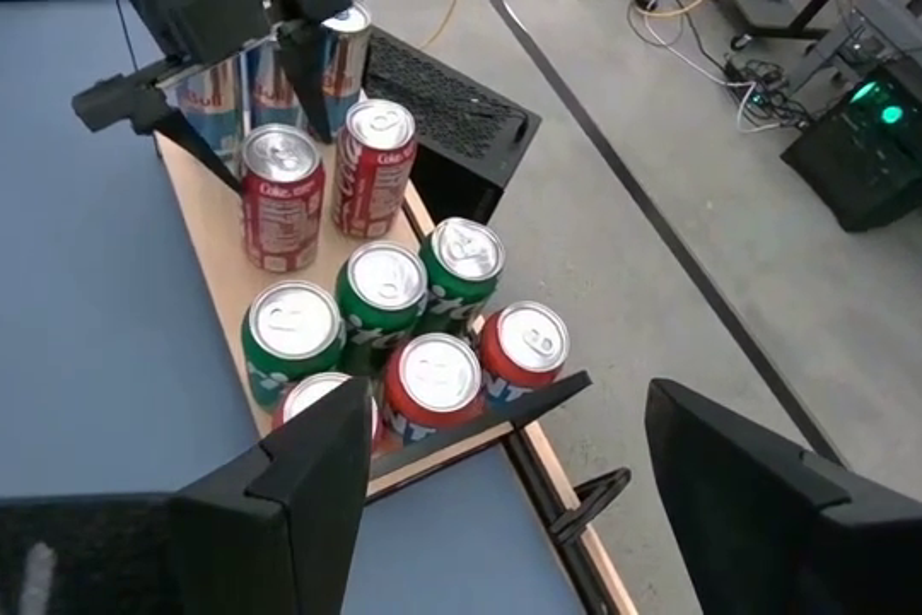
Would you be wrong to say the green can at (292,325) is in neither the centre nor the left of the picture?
yes
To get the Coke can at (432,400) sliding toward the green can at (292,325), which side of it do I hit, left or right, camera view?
right
